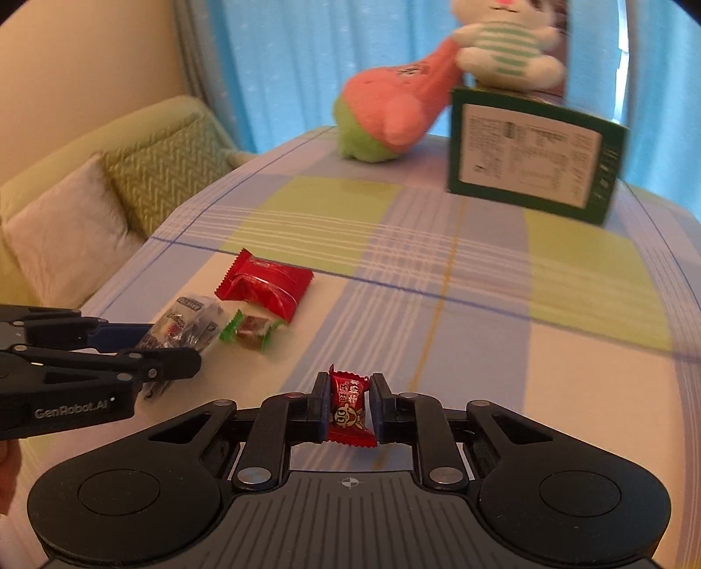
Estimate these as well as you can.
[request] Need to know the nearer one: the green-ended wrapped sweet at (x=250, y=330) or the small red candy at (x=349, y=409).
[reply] The small red candy is nearer the lens.
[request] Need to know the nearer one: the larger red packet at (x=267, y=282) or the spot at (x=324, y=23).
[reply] The larger red packet at (x=267, y=282) is nearer the lens.
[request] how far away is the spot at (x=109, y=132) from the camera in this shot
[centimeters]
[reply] Around 82.5cm.
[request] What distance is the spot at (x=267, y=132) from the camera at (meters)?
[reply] Maybe 1.114m.
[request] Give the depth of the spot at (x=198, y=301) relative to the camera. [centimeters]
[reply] Depth: 19.3cm.
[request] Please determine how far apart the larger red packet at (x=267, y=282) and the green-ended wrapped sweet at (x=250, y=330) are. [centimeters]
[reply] Estimated: 3.9cm.
